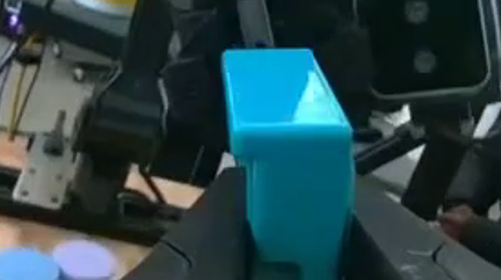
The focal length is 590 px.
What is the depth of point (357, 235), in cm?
7.8
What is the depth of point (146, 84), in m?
0.587
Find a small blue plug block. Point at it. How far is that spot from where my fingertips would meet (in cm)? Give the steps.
Where the fingertips would meet: pixel (285, 188), depth ≈ 11.0 cm
Small blue plug block: pixel (292, 151), depth ≈ 7.8 cm
Forward = object depth - fingertip depth = 7.8 - 11.0 = -3.2 cm
Right of the fingertips ≈ -0.2 cm
Down from the fingertips ≈ -1.0 cm
Distance = √(forward² + right² + down²) = √((-3.2)² + (-0.2)² + (-1.0)²) = 3.4 cm
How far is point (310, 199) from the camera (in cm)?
7.9
